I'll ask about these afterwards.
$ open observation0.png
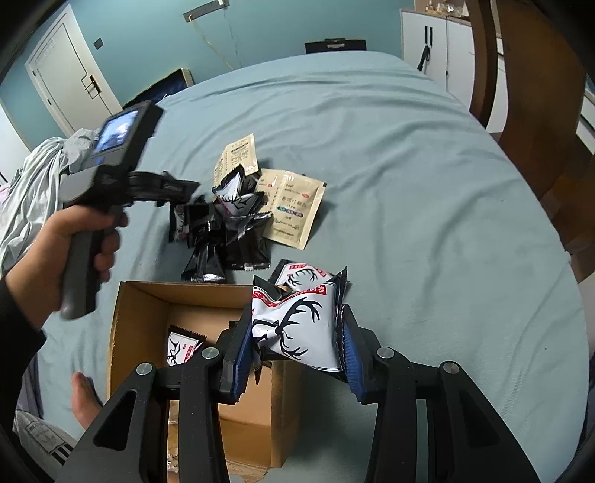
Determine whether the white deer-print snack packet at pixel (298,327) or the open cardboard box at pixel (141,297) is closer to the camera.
the white deer-print snack packet
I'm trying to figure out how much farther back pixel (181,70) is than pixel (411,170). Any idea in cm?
84.7 cm
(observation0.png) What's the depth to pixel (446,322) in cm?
17.7 cm
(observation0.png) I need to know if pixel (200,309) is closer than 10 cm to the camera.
no
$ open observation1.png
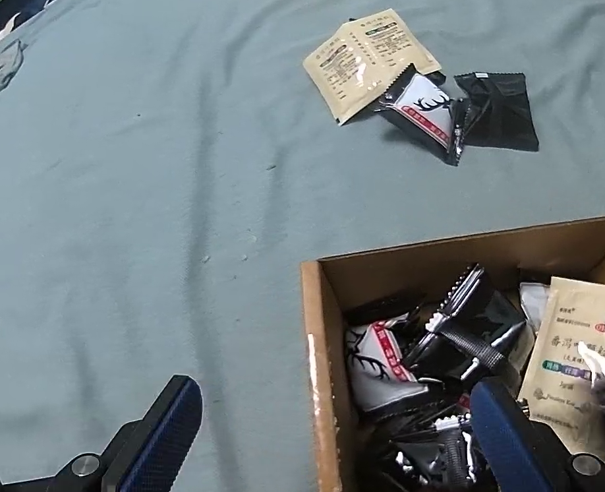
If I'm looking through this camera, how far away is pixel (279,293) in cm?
23.8 cm
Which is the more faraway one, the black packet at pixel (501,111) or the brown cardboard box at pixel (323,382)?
the black packet
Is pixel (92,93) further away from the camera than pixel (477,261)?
yes
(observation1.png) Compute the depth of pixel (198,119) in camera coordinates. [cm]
32.9 cm
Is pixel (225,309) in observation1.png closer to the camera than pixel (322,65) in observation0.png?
yes
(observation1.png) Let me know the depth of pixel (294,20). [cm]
38.7 cm
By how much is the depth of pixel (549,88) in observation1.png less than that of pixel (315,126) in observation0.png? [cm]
7.1 cm
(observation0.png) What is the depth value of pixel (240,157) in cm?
28.5 cm
